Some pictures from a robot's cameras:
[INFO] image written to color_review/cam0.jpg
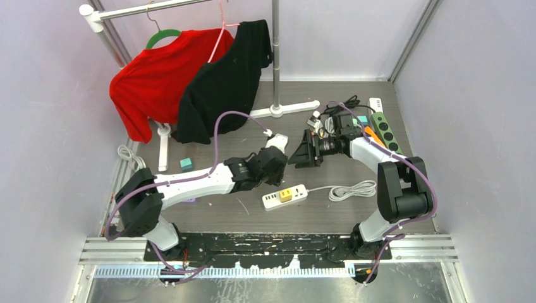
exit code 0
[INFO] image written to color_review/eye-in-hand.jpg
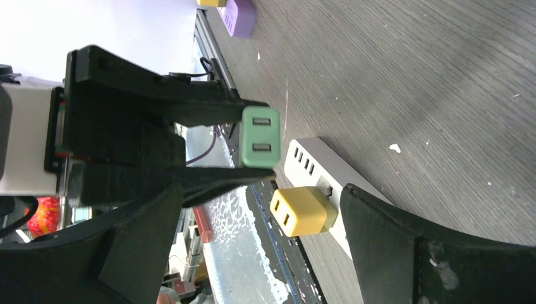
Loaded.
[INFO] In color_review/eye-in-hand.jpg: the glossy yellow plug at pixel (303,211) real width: 0.055 meters
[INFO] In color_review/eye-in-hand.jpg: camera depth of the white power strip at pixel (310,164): 0.271 meters
